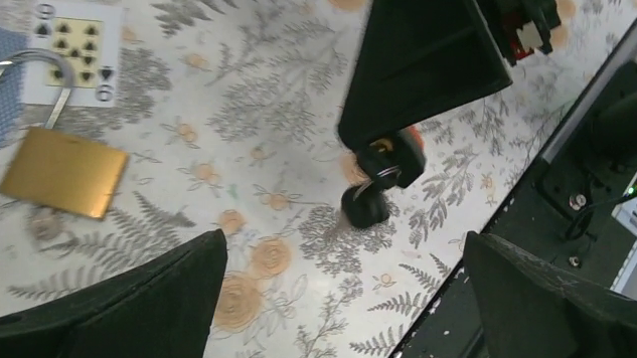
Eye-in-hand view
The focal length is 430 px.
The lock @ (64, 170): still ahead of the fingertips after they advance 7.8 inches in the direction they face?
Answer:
no
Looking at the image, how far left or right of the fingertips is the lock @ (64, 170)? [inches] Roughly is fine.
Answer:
left: 8 inches
